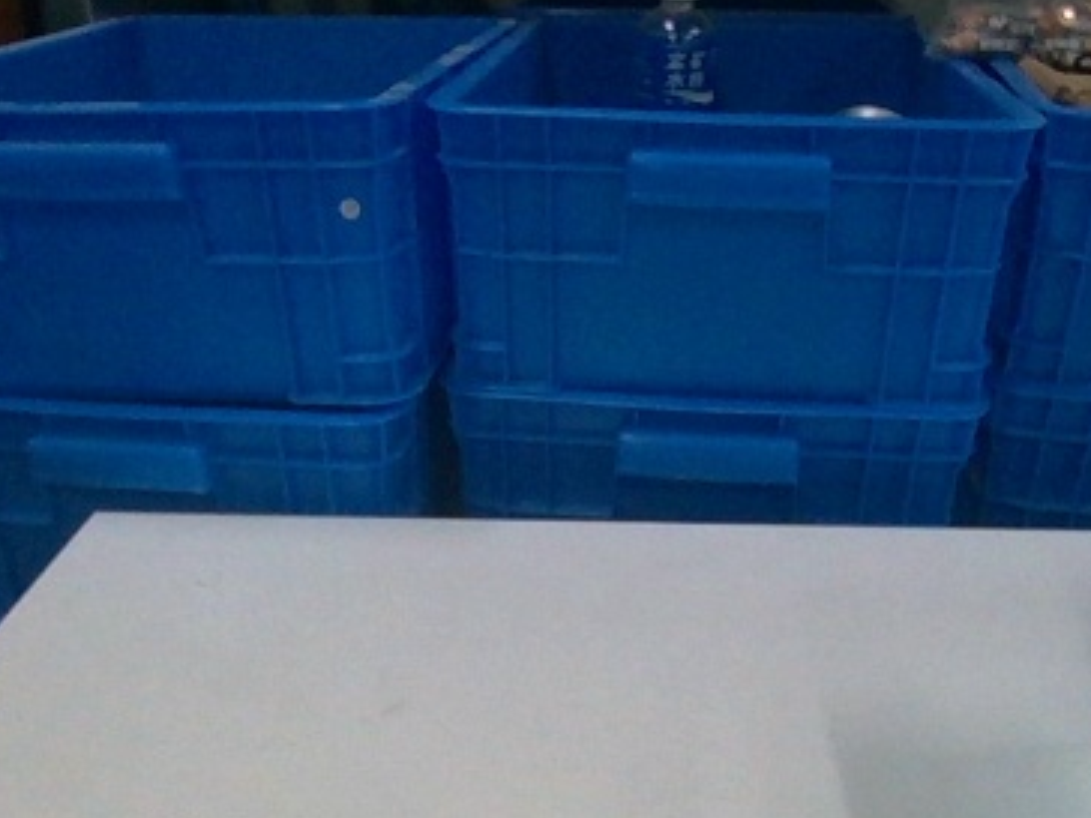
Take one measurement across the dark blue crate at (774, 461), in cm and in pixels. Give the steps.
Actual span ≈ 29.0 cm
Endpoints: (460, 449), (960, 469)
Apparent span = √((960 - 460)² + (469 - 449)²) = 500 px
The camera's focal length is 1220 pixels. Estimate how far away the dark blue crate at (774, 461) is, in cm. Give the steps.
Depth = focal length · actual span / apparent span = 1220 · 29.0 / 500 = 70.8 cm
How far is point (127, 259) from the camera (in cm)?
61.6
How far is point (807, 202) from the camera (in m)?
0.610
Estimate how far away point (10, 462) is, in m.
0.676
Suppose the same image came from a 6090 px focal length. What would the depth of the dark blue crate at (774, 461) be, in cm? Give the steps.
Depth = focal length · actual span / apparent span = 6090 · 29.0 / 500 = 353.2 cm
